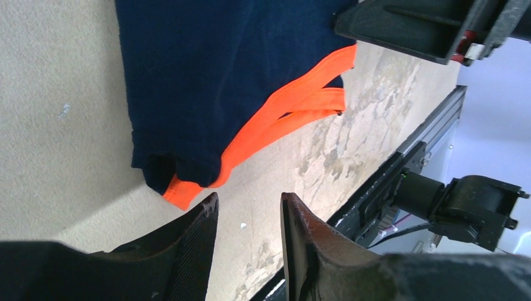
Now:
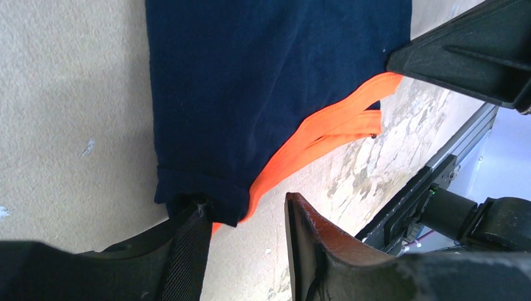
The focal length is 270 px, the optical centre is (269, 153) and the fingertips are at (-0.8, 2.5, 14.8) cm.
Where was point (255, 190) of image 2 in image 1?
[226, 158]
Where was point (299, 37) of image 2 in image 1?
[259, 17]
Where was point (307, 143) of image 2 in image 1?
[275, 118]
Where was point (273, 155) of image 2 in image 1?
[243, 127]
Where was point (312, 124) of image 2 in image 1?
[278, 98]
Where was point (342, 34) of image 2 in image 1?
[301, 14]
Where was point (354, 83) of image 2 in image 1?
[314, 59]
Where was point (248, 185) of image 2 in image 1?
[220, 152]
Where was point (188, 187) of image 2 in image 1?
[160, 147]
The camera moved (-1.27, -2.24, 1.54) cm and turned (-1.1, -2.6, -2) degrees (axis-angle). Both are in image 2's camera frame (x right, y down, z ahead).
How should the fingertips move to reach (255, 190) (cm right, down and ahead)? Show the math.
Same point in image 1: (226, 158)
Lens distortion: small
With the camera's turn undone = (226, 158) rotated by (1.1, 2.6, 2) degrees = (238, 152)
Disparity in y = 152 - 190 = -38 px
Pixels from centre = 152 - 153 = -1 px
Depth = (focal length * move down - pixels from centre * move ahead) / disparity = (270 * (-2.24) - (-1) * 1.54) / (-38) = (-604.8 - (-1.54)) / (-38) = -603.26 / (-38) = 15.9 cm
Right of the camera = (x - centre x) * depth / focal length = (255 - 269) * 15.9 / 270 = -0.8 cm
Down from the camera = (y - centre y) * depth / focal length = (190 - 153) * 15.9 / 270 = 2.2 cm
Offset = (right, down, depth) - fingertips = (-0.8, 2.2, 15.9) - (-0.8, 2.5, 14.8) = (0.0, -0.3, 1.1) cm
If I closed now, would that point be between the fingertips? maybe
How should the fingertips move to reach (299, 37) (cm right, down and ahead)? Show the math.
Same point in image 1: (259, 17)
Lens distortion: small
With the camera's turn undone = (259, 17) rotated by (1.1, 2.6, 2) degrees = (276, 10)
Disparity in y = 10 - 37 = -27 px
Pixels from centre = 10 - 153 = -143 px
Depth = (focal length * move down - pixels from centre * move ahead) / disparity = (270 * (-2.24) - (-143) * 1.54) / (-27) = (-604.8 - (-220.22)) / (-27) = -384.58 / (-27) = 14.2 cm
Right of the camera = (x - centre x) * depth / focal length = (299 - 269) * 14.2 / 270 = 1.6 cm
Down from the camera = (y - centre y) * depth / focal length = (37 - 153) * 14.2 / 270 = -6.1 cm
Offset = (right, down, depth) - fingertips = (1.6, -6.1, 14.2) - (-0.8, 2.5, 14.8) = (2.4, -8.6, -0.6) cm
If I closed now, would that point be between the fingertips? no
